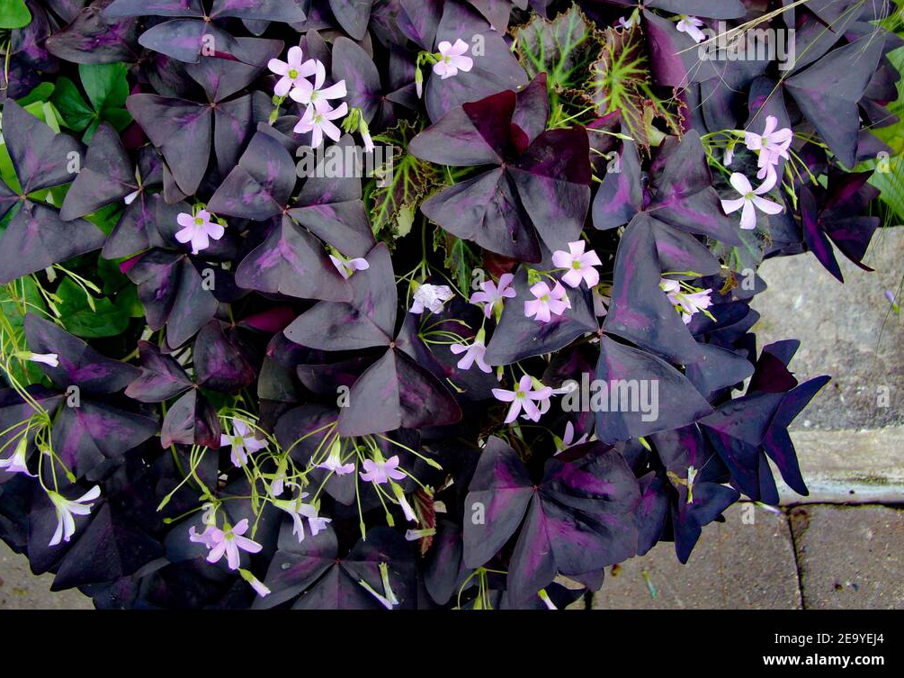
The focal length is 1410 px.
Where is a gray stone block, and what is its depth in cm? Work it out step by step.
Position in the image: (711, 569)
Edges: (593, 600), (792, 553)
Apparent span = sqrt((792 - 593)^2 + (600 - 553)^2) = 204 px
Actual span ≈ 11.7 cm
Depth = focal length * actual span / apparent span = 1410 * 11.7 / 204 = 80.9 cm
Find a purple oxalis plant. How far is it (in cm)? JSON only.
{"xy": [386, 200], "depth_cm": 55.4}
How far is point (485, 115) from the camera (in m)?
0.52
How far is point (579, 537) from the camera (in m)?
0.55
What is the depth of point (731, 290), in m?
0.61
